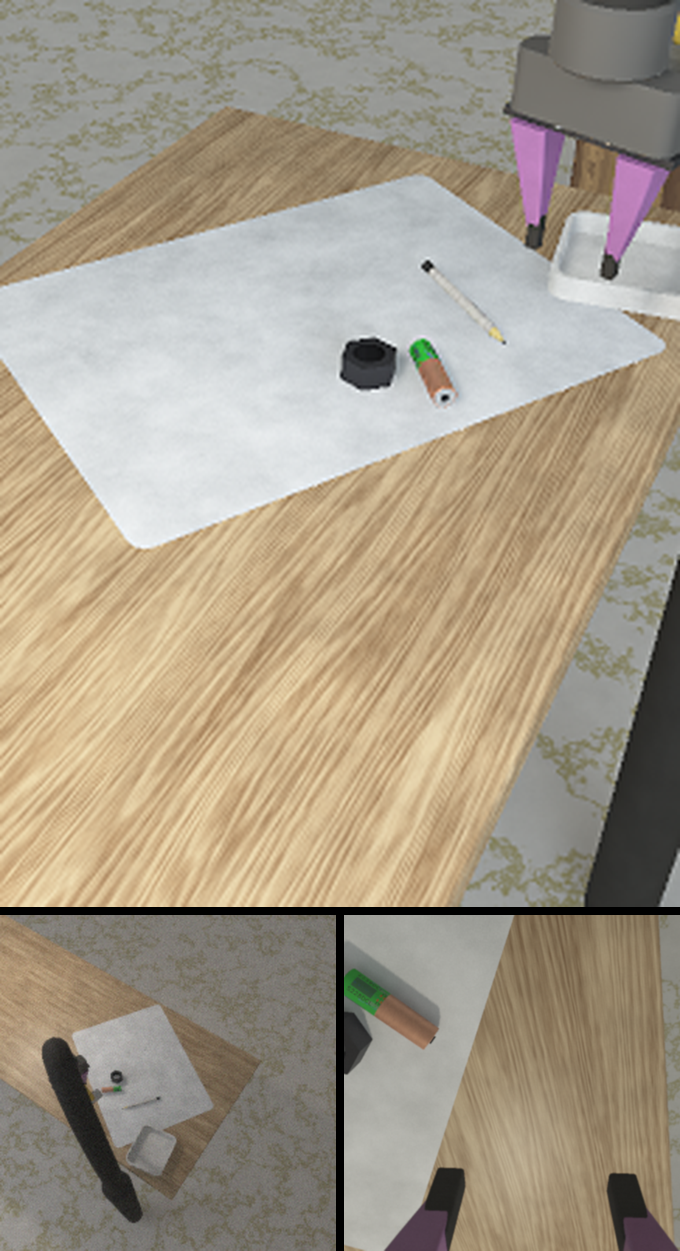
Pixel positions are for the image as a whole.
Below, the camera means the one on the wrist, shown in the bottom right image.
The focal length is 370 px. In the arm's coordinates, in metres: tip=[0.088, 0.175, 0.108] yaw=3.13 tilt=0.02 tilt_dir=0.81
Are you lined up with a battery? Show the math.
Battery: at (387, 1009)
Going straight down, the gripper lands at: (542, 1019)
Error right in the image ≈ -0.099 m
Error up in the image ≈ 0.012 m
Image right, in the arm's axes = (cos(yaw), sin(yaw)) = (cos(3.13), sin(3.13)) = (-1.000, 0.012)
Image up, in the arm's axes = (-sin(yaw), cos(yaw)) = (-0.012, -1.000)
Move = error right × image right + error up × image up = -0.099 × (-1.000, 0.012) + 0.012 × (-0.012, -1.000) = (0.099, -0.013) m
Target = tip + move = (0.088, 0.175) + (0.099, -0.013) = (0.187, 0.162) m
Distance to move = √(0.099² + (-0.013)²) = 0.100 m
Lined up (within 0.02 m)? 0.100 ≥ 0.02, so no
